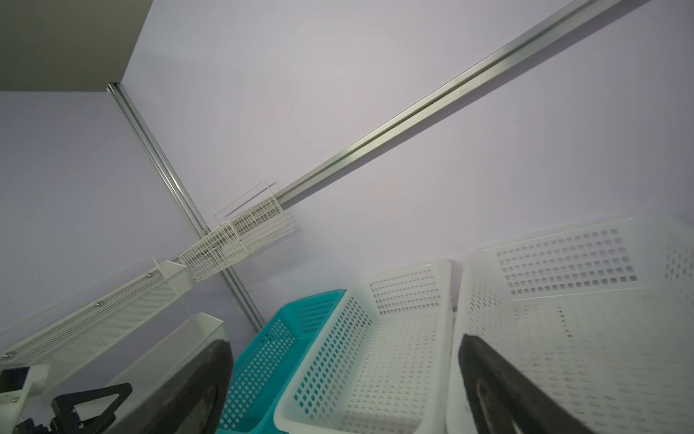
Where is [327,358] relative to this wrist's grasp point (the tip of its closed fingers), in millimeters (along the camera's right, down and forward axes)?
(-29, 226, 388)

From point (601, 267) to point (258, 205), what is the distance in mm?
712

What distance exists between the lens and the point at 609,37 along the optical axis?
321 mm

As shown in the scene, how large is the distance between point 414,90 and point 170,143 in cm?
75.0

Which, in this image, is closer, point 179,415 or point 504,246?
point 179,415

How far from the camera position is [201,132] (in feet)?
2.282

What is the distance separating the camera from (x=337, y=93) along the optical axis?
1.628ft

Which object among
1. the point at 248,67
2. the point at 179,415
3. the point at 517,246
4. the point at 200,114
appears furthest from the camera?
the point at 200,114

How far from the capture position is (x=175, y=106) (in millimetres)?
703

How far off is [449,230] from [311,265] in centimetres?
38.7

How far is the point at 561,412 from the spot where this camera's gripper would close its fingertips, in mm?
65

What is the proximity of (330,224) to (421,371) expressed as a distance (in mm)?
346

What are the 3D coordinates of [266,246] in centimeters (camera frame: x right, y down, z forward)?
(-23.6, 10.6, 75.4)

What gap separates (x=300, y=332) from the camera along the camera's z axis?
0.740 m

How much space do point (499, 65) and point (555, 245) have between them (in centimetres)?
28.8

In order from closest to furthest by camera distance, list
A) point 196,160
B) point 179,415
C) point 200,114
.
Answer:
point 179,415, point 200,114, point 196,160

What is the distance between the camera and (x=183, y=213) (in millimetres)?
821

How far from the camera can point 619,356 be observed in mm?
303

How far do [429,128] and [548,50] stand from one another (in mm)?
184

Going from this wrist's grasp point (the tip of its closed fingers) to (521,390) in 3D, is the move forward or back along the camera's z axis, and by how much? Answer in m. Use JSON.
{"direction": "back", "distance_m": 0.029}

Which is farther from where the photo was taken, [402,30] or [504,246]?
[504,246]

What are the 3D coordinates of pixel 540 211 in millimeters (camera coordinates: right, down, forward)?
(342, 3, 421)

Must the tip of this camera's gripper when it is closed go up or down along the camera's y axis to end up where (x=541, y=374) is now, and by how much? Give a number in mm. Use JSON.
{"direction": "down", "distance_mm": 158}

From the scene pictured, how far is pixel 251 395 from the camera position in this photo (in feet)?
1.943

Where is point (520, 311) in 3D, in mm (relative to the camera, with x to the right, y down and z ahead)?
(315, 169, 431)

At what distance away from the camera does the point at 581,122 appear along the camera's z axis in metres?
0.361

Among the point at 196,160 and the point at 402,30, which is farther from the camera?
the point at 196,160
